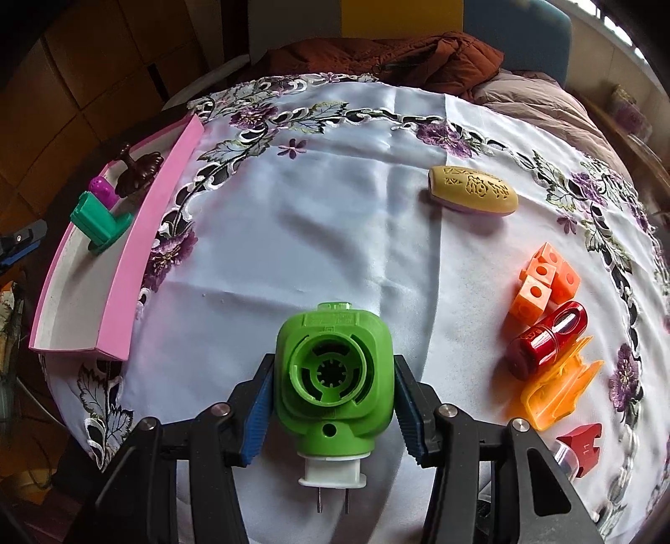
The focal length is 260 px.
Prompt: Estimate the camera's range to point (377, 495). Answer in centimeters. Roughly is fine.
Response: 10 centimeters or so.

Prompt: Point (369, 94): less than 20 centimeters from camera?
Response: no

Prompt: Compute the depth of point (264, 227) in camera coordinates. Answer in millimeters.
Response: Around 171 millimeters.

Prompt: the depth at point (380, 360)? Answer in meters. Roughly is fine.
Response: Roughly 0.09 meters from the viewpoint.

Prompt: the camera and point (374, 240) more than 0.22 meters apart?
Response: no

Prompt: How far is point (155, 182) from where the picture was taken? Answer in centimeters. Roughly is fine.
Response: Roughly 17 centimeters.

